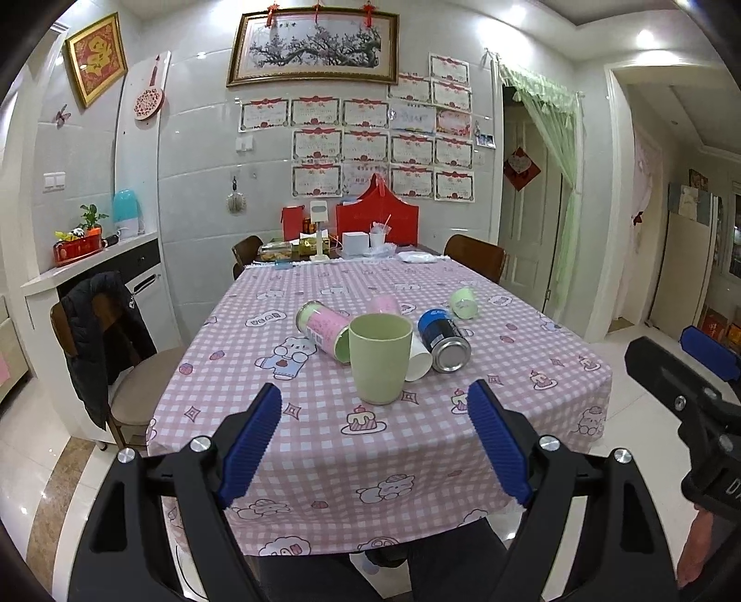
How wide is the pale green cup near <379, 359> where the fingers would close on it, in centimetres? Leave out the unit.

7.3

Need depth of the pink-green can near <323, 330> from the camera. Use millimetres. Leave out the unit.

450

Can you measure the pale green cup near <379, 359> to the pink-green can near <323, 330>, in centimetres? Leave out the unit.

15.1

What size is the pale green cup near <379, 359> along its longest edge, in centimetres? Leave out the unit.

12.4

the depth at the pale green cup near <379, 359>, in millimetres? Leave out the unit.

329

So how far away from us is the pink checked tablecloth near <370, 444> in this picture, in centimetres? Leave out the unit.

30.4

